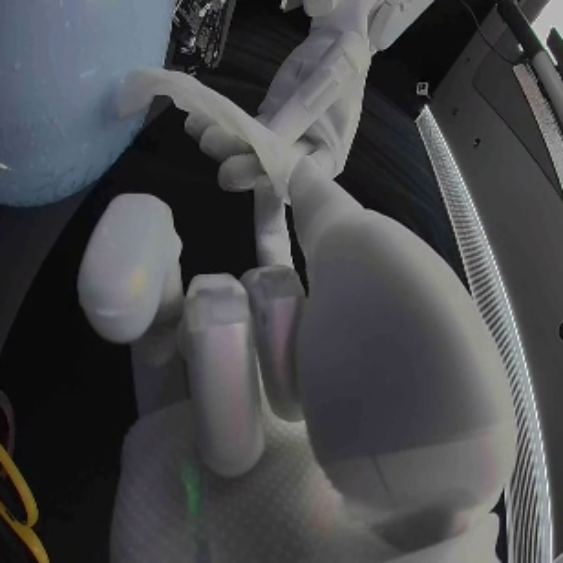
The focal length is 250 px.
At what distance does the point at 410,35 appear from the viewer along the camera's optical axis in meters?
1.861

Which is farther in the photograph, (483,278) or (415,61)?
(415,61)

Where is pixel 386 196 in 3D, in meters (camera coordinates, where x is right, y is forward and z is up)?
(0.612, 1.310, 0.398)

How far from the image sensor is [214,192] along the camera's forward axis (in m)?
0.779

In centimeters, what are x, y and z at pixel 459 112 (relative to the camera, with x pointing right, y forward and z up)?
(181.0, 183.6, 139.6)

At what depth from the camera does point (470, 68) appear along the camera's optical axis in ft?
5.523

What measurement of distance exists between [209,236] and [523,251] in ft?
5.924

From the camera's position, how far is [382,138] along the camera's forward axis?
167.6 centimetres

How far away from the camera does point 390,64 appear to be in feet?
7.193

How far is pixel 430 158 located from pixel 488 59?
1.097 m

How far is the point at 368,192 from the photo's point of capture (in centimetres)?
122.5

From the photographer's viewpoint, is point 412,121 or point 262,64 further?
point 412,121

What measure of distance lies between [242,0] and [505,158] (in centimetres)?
251.9

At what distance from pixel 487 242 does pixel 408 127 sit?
145.8cm

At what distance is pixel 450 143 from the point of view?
193.0 cm

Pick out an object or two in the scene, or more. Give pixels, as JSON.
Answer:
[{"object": "mask", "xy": [200, 108]}, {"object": "balloon", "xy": [37, 41]}]

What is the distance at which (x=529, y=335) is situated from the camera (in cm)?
95.1

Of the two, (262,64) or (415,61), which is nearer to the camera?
(262,64)
